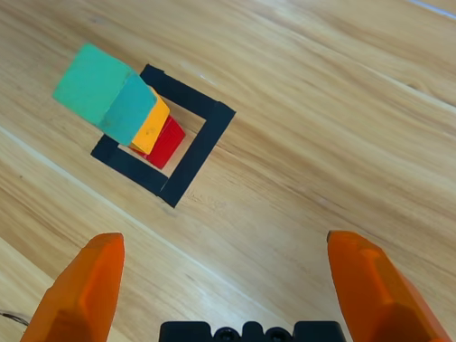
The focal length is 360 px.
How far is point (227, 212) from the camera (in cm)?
30.8
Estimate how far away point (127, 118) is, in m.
0.225
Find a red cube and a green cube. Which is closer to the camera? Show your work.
Red cube: at (171, 136), depth ~ 30.0 cm
Green cube: at (100, 88), depth ~ 20.9 cm
Compare the depths: 20.9 < 30.0
Answer: green cube
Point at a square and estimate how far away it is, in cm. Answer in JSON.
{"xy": [217, 113], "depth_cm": 32.0}
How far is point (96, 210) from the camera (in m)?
0.333
